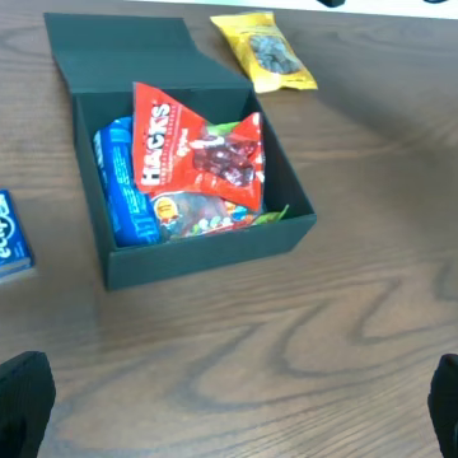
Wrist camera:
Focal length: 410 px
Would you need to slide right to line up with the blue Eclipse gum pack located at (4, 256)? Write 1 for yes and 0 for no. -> 0
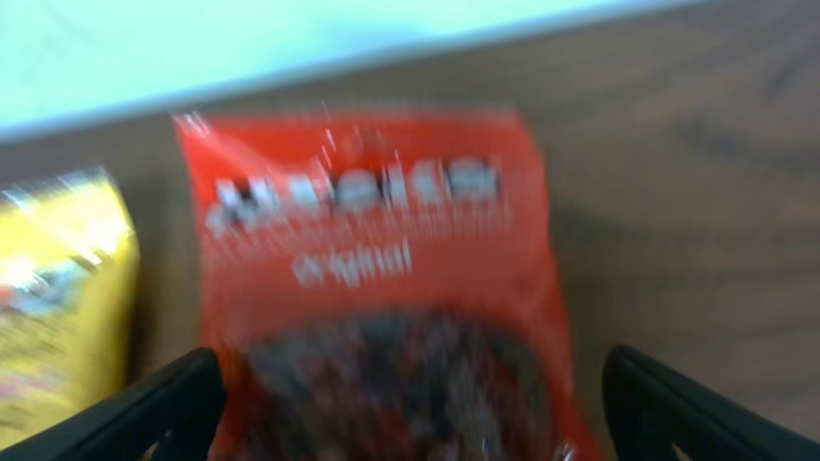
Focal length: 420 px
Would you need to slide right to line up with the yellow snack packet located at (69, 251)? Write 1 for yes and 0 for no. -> 0
